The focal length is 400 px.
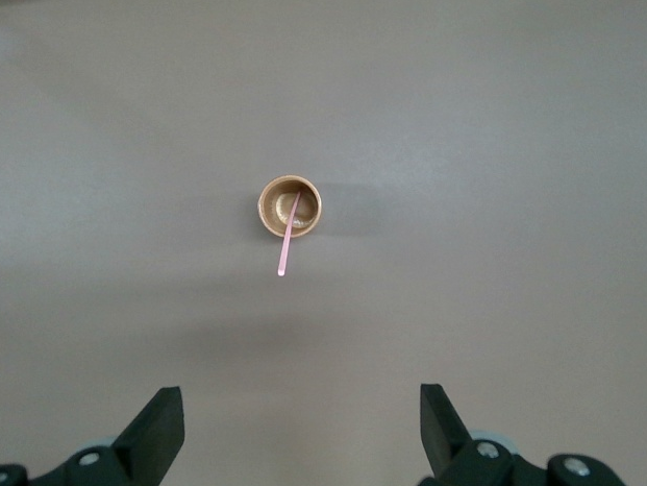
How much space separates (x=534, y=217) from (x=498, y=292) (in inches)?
5.20

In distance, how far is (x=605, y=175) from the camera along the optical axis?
0.62 metres

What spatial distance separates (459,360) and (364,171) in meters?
0.34

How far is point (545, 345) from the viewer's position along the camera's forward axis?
649 millimetres

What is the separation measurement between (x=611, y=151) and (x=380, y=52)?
39.2 cm

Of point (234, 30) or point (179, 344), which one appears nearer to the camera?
point (234, 30)

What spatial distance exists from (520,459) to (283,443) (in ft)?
2.12

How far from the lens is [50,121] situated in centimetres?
64.5

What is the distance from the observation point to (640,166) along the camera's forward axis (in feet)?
2.04

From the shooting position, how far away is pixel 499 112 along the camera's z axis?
2.036ft

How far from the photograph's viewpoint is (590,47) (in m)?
0.61

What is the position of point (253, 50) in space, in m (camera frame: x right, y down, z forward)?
(-0.108, -0.298, 0.625)

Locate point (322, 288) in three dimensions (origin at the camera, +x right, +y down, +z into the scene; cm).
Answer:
(-0.1, 7.3, 65.3)

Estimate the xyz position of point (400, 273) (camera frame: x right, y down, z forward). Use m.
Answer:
(0.124, 0.049, 0.647)

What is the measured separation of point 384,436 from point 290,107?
0.56 meters

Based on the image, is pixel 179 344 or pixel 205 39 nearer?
pixel 205 39

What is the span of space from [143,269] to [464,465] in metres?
0.65

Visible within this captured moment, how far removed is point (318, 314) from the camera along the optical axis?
65.7cm

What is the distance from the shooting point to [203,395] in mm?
675

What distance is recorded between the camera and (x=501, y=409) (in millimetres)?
661

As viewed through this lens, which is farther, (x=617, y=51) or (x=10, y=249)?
(x=10, y=249)
